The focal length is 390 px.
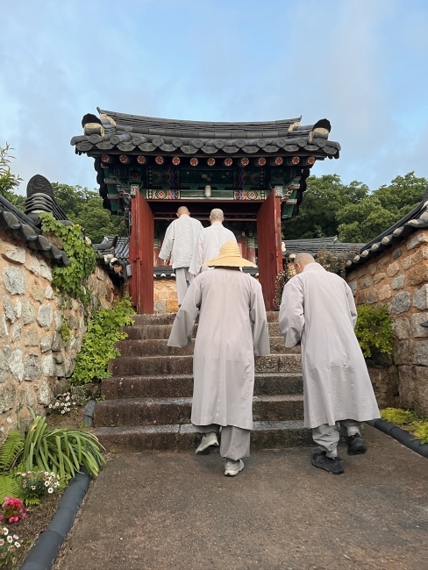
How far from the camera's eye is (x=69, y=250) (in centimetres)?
408

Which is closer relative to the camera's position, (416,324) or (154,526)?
(154,526)

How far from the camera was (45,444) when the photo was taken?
263cm

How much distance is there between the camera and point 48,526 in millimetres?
2010

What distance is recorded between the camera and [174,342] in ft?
10.3

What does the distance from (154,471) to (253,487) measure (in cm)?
74

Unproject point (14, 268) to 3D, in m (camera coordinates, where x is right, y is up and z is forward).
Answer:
(-1.54, 0.12, 3.00)

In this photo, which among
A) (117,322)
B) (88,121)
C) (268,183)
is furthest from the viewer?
(268,183)

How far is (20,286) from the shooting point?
307 centimetres

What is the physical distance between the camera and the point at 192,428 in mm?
3355

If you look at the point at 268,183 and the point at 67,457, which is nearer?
the point at 67,457

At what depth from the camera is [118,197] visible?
23.9 ft

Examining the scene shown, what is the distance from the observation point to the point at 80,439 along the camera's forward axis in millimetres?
2801

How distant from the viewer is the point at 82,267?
14.1ft

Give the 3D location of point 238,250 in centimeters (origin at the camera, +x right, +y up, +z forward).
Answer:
(20, 29, 324)

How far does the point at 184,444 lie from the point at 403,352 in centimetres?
250

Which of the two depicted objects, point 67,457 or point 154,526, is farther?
point 67,457

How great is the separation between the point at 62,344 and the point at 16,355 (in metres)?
0.94

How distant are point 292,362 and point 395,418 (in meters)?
1.13

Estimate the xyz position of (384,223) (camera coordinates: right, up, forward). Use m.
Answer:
(8.76, 3.18, 20.00)

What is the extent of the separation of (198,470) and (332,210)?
2256 cm

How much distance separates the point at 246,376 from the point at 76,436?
4.26 ft

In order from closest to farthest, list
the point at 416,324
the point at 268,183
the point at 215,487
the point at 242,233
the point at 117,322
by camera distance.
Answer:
the point at 215,487
the point at 416,324
the point at 117,322
the point at 268,183
the point at 242,233
